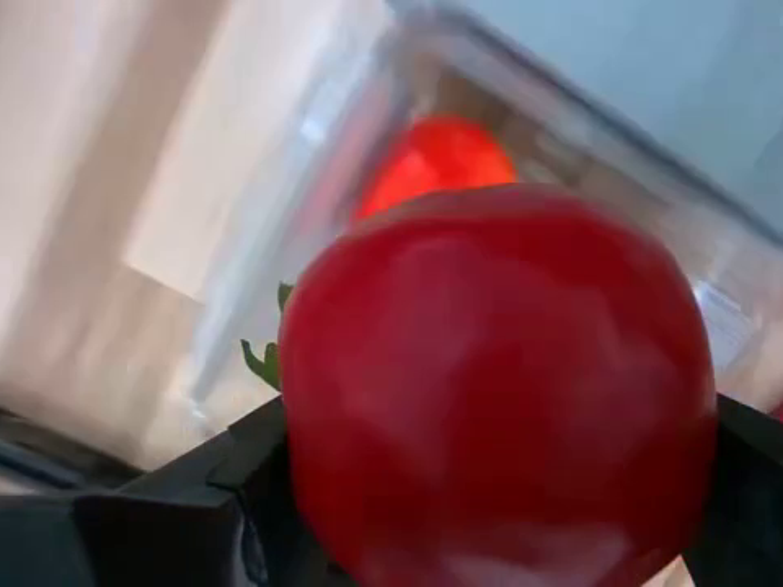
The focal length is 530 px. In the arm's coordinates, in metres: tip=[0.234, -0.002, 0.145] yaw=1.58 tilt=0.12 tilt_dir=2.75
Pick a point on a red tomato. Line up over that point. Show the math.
Red tomato: at (496, 369)
Spot straight below the gripper: (494, 391)
Error right in the image ≈ -0.006 m
Error up in the image ≈ 0.021 m
Image right, in the arm's axes = (cos(yaw), sin(yaw)) = (cos(1.58), sin(1.58)) = (-0.009, 1.000)
Image up, in the arm's axes = (-sin(yaw), cos(yaw)) = (-1.000, -0.009)
Move = error right × image right + error up × image up = -0.006 × (-0.009, 1.000) + 0.021 × (-1.000, -0.009) = (-0.021, -0.006) m
Goal = tip + move = (0.234, -0.002) + (-0.021, -0.006) = (0.213, -0.008) m
Length of the move = √((-0.021)² + (-0.006)²) = 0.022 m
Lined up already (within 0.02 m)? 0.022 ≥ 0.02, so no
